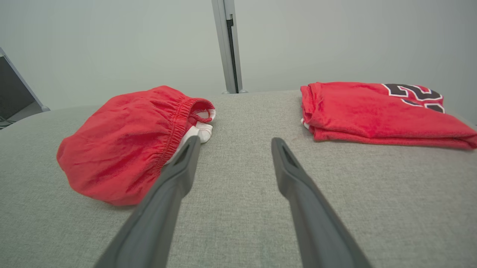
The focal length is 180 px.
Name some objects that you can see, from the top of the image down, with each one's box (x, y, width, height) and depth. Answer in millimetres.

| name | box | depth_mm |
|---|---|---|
| folded red towel | [301, 82, 176, 68] | 233 |
| folded red towel | [57, 86, 158, 119] | 180 |

